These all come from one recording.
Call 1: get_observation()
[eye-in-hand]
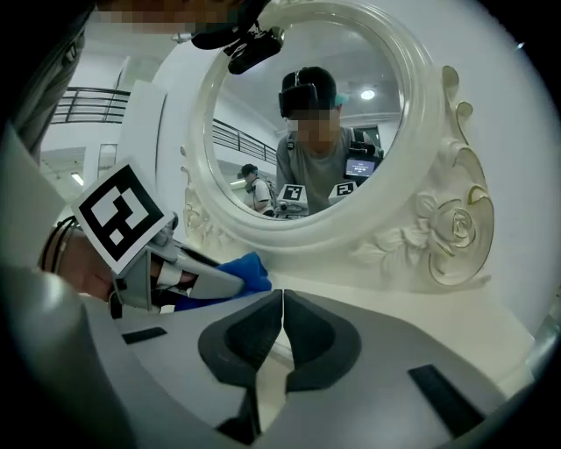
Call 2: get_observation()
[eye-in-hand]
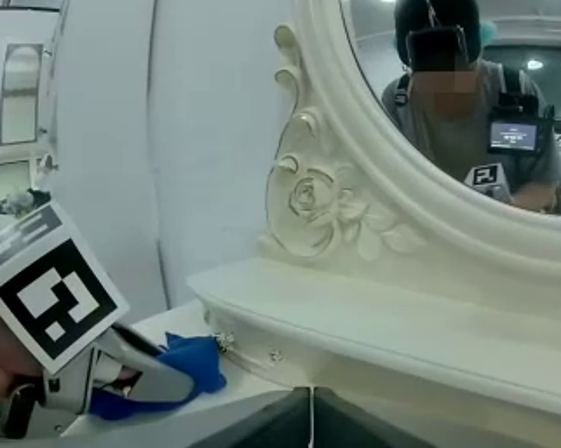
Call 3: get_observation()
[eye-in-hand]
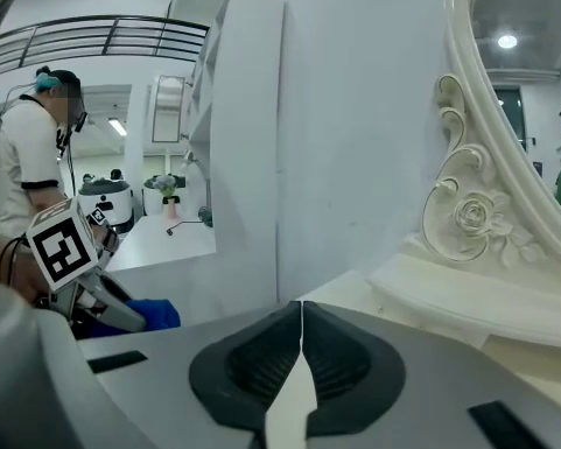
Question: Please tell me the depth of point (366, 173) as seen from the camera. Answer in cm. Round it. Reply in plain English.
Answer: It's 37cm away.

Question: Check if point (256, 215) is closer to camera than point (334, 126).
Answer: No.

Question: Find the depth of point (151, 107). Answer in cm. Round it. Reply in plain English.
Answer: 105cm from the camera.

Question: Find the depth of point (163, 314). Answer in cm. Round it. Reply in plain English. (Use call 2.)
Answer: Its depth is about 43cm.

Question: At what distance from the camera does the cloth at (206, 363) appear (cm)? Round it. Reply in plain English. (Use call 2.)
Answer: 24cm, roughly.

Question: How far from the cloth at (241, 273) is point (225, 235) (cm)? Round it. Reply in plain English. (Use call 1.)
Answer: About 14cm apart.

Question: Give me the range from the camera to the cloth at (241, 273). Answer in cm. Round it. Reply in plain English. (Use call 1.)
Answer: Estimated at 17cm.

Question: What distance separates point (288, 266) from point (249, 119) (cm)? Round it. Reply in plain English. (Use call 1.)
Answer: ~472cm

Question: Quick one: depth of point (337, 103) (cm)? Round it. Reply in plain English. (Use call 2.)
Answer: That's 28cm.

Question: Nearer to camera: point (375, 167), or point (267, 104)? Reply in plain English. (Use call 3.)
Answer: Point (375, 167) is in front.

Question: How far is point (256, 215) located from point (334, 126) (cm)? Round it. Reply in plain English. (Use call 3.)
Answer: About 40cm apart.

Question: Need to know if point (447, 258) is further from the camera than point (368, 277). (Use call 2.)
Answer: No.

